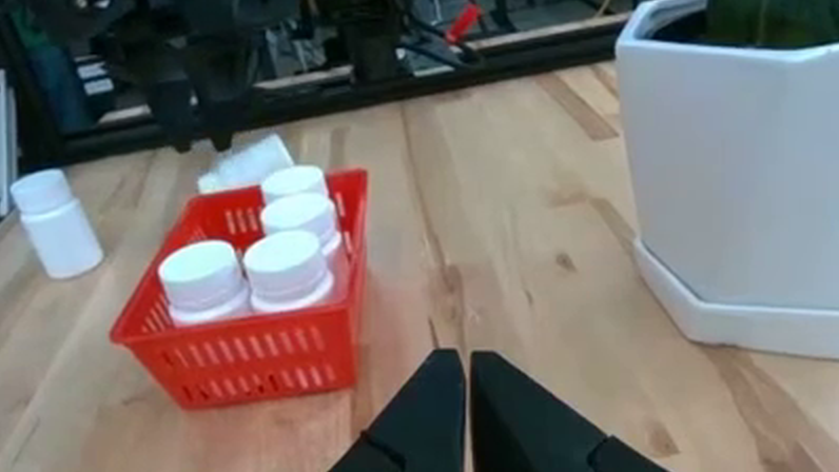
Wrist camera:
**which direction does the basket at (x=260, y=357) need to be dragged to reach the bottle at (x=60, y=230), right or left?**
left

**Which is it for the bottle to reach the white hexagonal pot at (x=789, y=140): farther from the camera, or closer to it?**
closer

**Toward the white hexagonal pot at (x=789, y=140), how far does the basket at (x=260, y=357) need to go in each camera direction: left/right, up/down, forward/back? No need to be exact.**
8 inches right, 3 inches up and 3 inches back

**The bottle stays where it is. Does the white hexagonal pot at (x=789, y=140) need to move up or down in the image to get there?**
down

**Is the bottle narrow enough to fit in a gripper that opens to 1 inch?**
no

